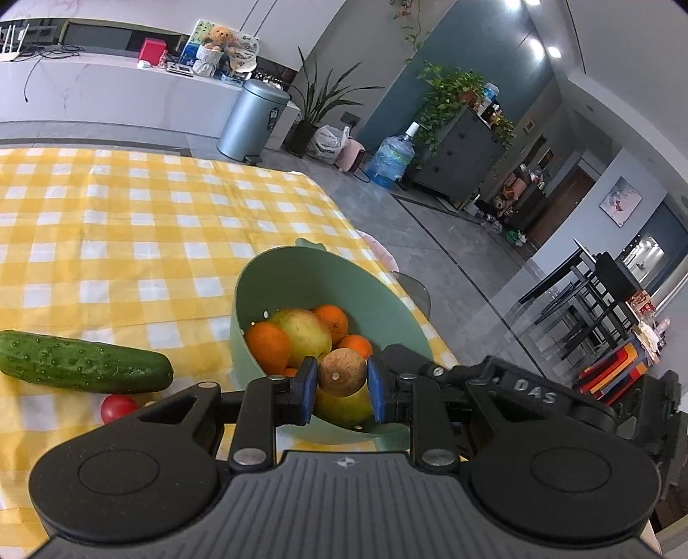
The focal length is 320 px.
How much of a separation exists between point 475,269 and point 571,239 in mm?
2382

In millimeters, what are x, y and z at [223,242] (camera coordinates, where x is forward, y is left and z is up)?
(367, 147, 54)

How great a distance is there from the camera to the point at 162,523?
0.036 metres

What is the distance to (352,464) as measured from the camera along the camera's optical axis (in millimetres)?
59

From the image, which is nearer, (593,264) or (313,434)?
(313,434)

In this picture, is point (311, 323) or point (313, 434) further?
point (311, 323)

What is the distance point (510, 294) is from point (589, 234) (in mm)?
2105

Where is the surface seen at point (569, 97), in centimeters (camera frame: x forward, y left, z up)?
(295.1, -300.5, 254.7)

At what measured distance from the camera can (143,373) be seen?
18.2 cm

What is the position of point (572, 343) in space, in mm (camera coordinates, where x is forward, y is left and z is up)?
(2291, -1988, -492)

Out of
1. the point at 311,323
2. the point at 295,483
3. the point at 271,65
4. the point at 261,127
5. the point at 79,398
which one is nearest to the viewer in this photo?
the point at 295,483

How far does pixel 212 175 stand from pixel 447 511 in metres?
0.527

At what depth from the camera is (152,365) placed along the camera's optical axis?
0.188 meters

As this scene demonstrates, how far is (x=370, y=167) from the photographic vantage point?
94.14 inches

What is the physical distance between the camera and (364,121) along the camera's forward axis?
2.256 meters

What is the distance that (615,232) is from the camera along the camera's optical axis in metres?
2.942

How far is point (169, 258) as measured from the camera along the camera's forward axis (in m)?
0.303

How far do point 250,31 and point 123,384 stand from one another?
6.229 ft

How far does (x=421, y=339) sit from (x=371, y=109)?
2.347 metres

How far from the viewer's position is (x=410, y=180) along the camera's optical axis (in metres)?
2.671

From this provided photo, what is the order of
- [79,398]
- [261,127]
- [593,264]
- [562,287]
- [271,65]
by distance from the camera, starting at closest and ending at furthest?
[79,398] < [261,127] < [271,65] < [593,264] < [562,287]

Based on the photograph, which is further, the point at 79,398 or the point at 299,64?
the point at 299,64

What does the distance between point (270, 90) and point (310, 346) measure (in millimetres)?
1456
